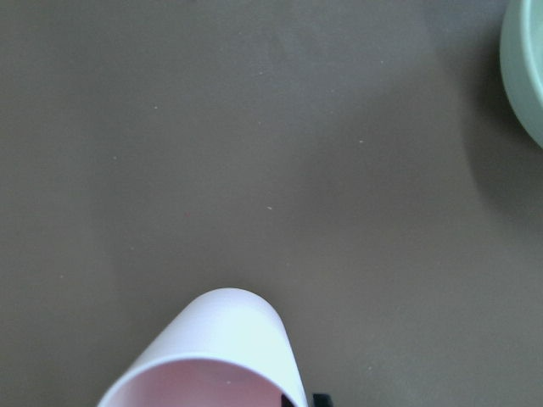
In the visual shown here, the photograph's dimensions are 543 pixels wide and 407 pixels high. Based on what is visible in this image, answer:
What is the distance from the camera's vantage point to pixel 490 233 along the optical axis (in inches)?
8.08

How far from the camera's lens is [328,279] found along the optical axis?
21.0cm

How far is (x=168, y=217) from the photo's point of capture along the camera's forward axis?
21.3cm

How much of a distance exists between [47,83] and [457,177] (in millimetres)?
228

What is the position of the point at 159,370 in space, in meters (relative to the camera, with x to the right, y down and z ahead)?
(-0.054, 0.080, 0.185)

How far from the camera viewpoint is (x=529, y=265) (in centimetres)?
20.4

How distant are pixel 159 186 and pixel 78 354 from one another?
10.3 centimetres

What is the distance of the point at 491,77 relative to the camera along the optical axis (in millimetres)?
203

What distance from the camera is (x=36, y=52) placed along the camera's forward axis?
8.49 inches

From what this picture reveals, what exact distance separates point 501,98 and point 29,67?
0.833 feet

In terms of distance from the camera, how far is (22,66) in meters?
0.216

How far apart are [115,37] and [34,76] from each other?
0.050m

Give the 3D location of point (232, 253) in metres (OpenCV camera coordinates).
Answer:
(-0.022, 0.028, 0.212)

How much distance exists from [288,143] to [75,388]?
17.9 centimetres

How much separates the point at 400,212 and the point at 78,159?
177 millimetres

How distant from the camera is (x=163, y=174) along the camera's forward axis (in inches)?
8.40

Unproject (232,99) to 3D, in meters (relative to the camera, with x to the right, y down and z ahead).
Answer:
(-0.021, -0.055, 0.211)

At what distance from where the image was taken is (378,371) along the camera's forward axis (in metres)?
0.209
